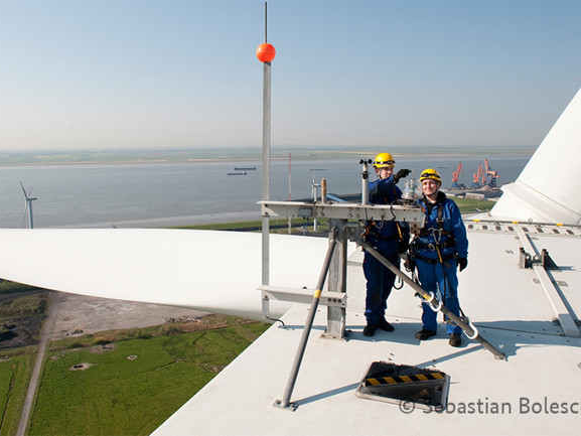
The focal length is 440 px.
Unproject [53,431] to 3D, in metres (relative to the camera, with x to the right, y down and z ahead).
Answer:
(-8.26, 7.45, 15.47)

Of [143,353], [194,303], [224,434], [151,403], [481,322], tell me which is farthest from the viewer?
[143,353]

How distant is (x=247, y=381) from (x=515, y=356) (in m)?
2.41

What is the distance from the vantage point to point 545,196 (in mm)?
9843

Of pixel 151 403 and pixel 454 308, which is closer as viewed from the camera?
pixel 454 308

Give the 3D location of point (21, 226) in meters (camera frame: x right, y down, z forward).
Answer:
(-34.47, 1.04, 56.80)

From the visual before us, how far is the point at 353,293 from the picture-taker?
558 cm

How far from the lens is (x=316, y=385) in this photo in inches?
136

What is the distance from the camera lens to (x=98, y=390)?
59.5 ft

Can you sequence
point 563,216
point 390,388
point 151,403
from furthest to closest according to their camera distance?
point 151,403 → point 563,216 → point 390,388

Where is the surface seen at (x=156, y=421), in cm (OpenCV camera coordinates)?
(-470, 713, 1556)

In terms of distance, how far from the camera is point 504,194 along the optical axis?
37.6ft

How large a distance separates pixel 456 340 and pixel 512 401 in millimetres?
1035

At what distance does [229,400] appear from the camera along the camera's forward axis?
10.4 feet

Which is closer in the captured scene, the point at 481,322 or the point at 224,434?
the point at 224,434

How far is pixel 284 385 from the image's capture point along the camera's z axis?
11.2 feet

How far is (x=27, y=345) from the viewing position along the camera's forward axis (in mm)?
22985

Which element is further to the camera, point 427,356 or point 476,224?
point 476,224

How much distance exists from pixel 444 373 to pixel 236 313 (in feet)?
10.0

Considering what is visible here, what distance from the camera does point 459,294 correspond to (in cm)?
584

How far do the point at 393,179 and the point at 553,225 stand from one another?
723 cm

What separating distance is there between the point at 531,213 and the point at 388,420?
9105 millimetres

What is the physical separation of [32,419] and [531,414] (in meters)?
18.2
